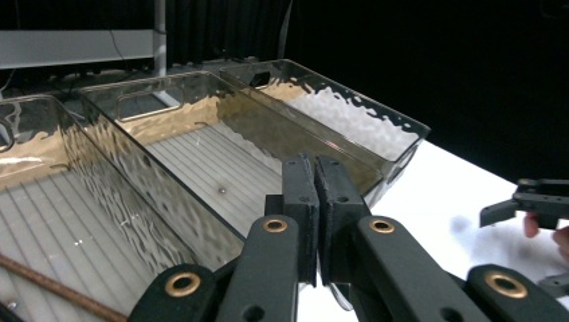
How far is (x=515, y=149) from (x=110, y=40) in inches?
71.92

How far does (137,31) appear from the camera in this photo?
151.9cm

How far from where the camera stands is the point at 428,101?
1.15m

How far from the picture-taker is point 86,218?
24.6cm

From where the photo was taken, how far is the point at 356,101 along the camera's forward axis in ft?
1.47

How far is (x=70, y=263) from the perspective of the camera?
0.701 ft

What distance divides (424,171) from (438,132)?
82.4 centimetres

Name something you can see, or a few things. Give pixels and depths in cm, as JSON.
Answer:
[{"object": "thin brown rod", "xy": [54, 287], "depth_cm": 19.5}]

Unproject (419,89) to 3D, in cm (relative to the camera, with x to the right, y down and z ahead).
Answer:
(53.6, -28.7, 115.4)

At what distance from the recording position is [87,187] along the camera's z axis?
267 millimetres

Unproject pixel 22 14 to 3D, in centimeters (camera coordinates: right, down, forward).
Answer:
(-119.5, -67.1, 132.2)

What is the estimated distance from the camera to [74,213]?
0.25 meters

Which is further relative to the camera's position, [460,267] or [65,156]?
[460,267]

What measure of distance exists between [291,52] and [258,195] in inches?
51.72

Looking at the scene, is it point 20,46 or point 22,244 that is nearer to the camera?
point 22,244

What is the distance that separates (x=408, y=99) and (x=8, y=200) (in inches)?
48.86

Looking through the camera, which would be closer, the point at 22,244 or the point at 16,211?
the point at 22,244

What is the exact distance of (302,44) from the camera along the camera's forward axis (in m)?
1.44
